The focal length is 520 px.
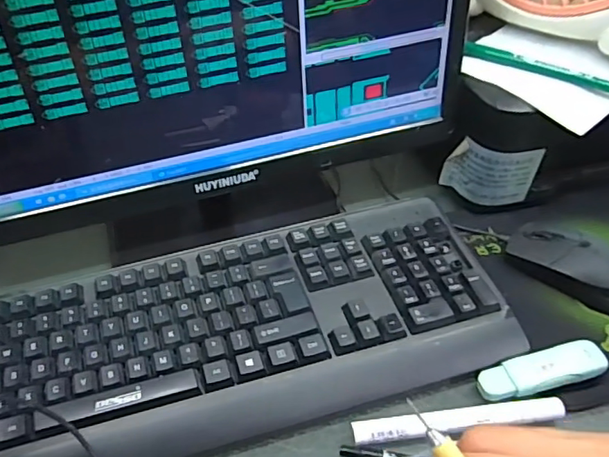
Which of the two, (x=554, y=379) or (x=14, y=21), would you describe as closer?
(x=14, y=21)

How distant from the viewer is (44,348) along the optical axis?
0.367 meters

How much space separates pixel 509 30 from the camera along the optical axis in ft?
1.739

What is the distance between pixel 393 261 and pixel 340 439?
5.79 inches

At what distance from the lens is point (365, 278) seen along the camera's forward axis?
1.412ft

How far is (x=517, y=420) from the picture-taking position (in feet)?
1.217

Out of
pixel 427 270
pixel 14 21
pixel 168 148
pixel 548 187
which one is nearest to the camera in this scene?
pixel 14 21

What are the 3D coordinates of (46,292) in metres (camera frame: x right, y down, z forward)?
(-0.208, 0.052, 0.399)

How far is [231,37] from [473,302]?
27.2cm

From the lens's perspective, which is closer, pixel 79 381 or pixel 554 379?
pixel 79 381

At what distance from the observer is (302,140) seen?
461 mm

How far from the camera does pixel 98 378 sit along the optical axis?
35.6 centimetres

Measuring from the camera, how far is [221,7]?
0.376m

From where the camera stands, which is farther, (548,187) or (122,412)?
(548,187)

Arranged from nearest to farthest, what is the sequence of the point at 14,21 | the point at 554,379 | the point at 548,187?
the point at 14,21 < the point at 554,379 < the point at 548,187

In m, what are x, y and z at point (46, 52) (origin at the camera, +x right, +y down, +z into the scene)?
(-0.181, -0.123, 0.350)

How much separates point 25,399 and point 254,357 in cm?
16.2

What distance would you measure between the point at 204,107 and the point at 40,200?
33.0cm

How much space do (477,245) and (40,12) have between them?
408 mm

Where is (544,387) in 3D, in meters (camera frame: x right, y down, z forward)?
(0.166, 0.112, 0.388)

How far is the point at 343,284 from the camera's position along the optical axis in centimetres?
42.5

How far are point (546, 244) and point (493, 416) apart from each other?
6.57 inches

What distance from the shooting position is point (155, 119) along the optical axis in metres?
0.676
